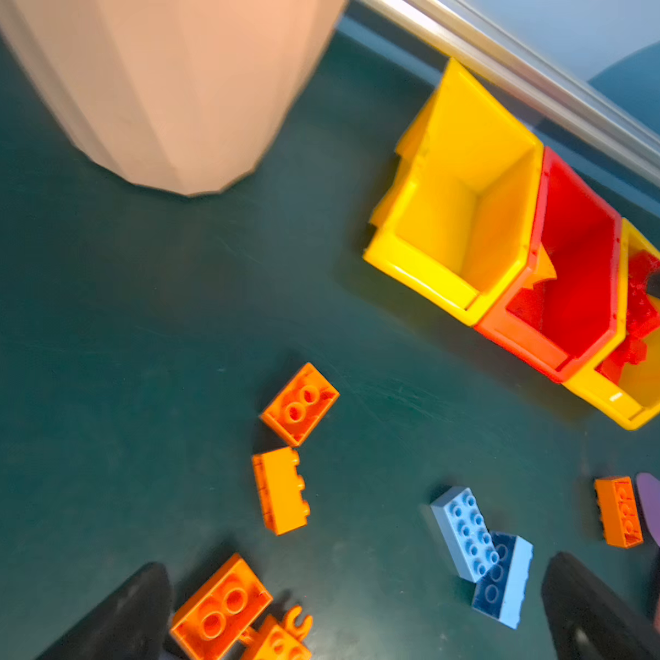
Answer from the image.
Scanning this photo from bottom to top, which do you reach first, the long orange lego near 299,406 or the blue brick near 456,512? the blue brick
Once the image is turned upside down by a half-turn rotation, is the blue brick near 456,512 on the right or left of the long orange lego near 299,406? left
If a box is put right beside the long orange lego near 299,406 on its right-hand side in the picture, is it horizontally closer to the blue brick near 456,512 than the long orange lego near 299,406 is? yes
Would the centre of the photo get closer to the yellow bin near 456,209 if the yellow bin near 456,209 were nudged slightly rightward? no
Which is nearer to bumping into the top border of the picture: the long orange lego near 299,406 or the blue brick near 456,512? the long orange lego
